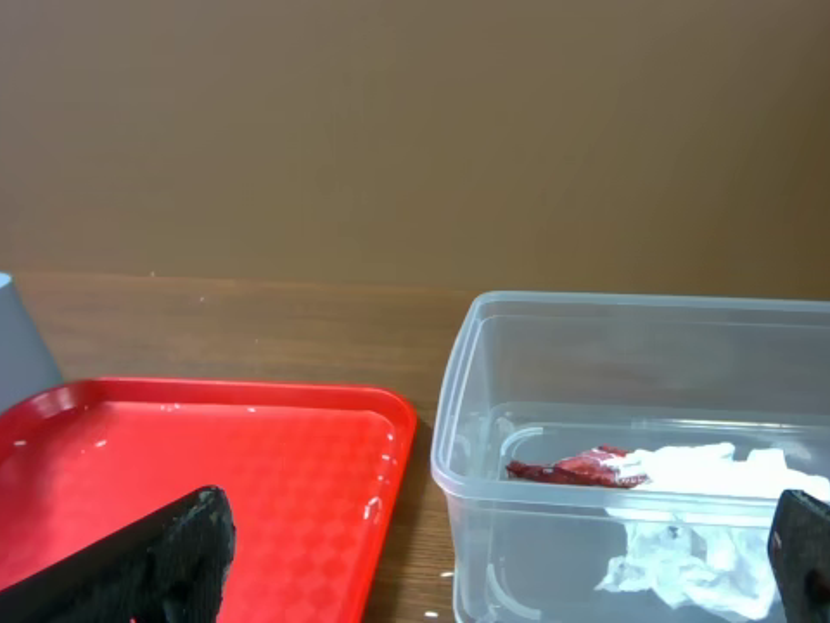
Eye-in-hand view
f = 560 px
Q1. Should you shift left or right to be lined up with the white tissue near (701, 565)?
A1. Right, as far as I can tell.

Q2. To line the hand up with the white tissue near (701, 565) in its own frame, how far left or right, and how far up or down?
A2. You'd move 9.8 cm right and 15.7 cm down.

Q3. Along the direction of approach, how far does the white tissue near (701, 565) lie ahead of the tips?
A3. That'd be 12.7 cm.

